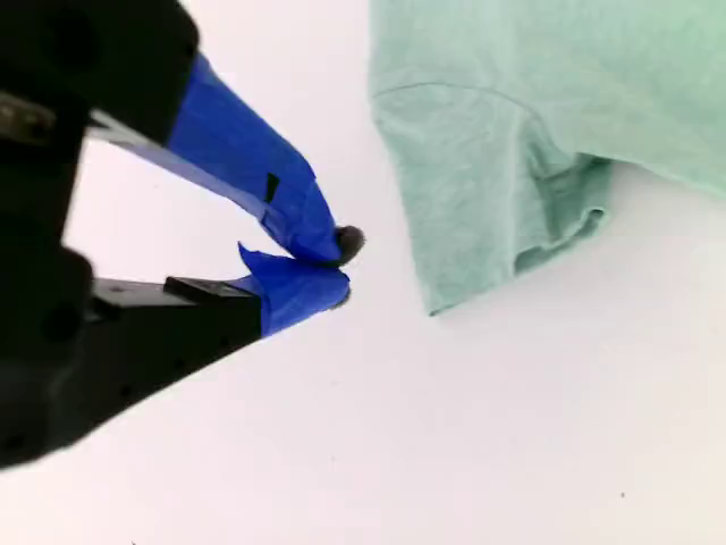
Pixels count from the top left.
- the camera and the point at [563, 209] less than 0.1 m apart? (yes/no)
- no
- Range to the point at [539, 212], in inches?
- 8.7 in.
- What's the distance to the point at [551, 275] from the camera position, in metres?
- Maybe 0.238 m.
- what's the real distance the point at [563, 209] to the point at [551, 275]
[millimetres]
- My estimate is 31 mm.
